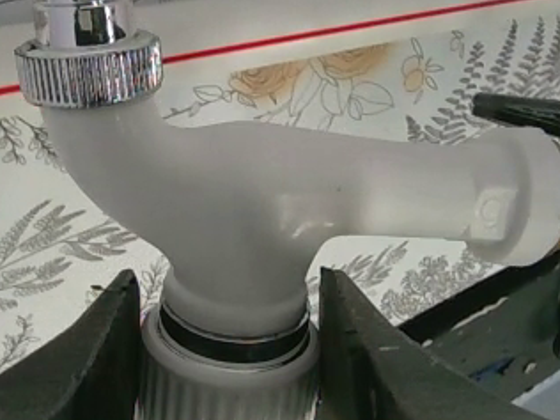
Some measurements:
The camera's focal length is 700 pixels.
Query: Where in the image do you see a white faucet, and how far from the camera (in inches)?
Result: (x=268, y=183), 5 inches
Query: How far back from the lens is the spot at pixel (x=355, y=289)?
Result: I'd say 5 inches.
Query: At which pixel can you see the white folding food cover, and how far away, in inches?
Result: I don't see the white folding food cover anywhere in the frame.
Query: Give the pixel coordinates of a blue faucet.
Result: I'd need a view that shows the blue faucet, and this one doesn't.
